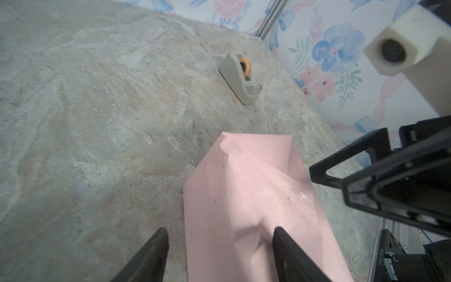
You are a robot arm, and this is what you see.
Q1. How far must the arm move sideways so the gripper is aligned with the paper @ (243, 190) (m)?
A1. 0.015 metres to the right.

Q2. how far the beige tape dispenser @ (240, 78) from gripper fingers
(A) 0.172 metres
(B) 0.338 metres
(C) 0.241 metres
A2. (B) 0.338 metres

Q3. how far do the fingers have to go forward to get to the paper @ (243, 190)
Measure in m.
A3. 0.017 metres.

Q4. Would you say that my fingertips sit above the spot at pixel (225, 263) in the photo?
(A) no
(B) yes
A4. (B) yes

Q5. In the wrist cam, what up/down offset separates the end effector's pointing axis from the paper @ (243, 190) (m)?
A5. 0.017 metres up.

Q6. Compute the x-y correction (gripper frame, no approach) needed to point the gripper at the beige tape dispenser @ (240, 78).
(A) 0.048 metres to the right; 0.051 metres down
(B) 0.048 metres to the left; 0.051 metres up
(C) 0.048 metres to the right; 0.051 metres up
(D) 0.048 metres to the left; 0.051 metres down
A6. (C) 0.048 metres to the right; 0.051 metres up

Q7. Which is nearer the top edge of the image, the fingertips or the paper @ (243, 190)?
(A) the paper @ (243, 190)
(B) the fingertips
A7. (A) the paper @ (243, 190)

